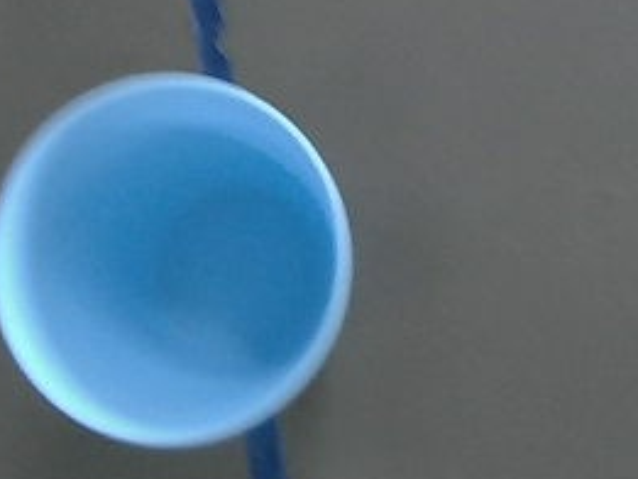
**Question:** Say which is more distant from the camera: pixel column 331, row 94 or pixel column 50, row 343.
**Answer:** Pixel column 331, row 94.

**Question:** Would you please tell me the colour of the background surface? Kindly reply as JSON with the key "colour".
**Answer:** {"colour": "grey"}

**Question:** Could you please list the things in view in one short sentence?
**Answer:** There is a light blue cup and a dark blue strip on a grey surface.

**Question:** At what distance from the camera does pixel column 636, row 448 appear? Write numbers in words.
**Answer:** Thirty-one centimetres.

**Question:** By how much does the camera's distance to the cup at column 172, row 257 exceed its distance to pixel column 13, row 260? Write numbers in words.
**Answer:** Six centimetres.

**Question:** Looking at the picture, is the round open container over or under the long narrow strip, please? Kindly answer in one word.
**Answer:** Over

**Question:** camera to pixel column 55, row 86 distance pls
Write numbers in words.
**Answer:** Thirty-four centimetres.

